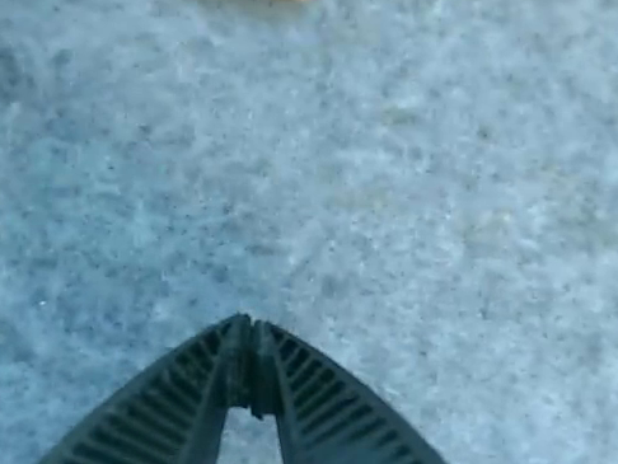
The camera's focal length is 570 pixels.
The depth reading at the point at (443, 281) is 141 mm.
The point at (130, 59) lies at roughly 144 mm from the camera.
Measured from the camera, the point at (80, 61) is 143 mm away.
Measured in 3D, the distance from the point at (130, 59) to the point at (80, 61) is 12 mm.
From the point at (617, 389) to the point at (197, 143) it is 118 mm.
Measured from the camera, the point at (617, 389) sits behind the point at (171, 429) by 49 mm.
